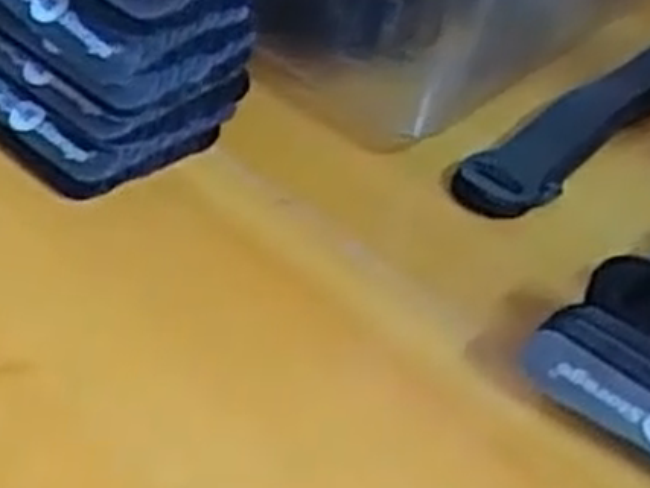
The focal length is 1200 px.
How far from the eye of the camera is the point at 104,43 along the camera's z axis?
1.212ft

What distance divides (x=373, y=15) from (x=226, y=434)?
18.5cm

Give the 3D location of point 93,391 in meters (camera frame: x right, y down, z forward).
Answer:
(-0.065, 0.041, 0.338)

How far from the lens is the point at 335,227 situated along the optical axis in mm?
422

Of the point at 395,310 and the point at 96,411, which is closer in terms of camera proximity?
the point at 96,411

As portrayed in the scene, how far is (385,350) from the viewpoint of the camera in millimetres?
381

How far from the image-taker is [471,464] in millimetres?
351

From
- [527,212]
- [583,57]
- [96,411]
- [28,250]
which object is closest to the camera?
[96,411]

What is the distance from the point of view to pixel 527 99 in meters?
0.472

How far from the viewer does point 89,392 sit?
33.8 centimetres

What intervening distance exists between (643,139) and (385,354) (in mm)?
169

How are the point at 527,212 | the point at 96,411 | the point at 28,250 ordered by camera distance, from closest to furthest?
the point at 96,411, the point at 28,250, the point at 527,212

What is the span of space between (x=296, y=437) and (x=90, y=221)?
0.338 ft

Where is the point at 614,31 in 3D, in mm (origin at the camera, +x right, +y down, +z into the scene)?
(124, -92, 523)

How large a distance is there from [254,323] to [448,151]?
0.117 meters

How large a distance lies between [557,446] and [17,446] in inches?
6.06

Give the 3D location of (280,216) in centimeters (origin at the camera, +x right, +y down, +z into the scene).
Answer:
(-1.5, -1.0, 41.6)

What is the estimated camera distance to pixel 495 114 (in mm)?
463

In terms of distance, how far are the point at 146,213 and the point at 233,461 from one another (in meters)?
0.101

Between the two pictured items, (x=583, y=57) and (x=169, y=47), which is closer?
(x=169, y=47)

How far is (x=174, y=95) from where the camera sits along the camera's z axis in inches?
15.40

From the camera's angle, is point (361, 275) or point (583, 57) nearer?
point (361, 275)

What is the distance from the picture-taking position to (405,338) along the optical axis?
38.7cm
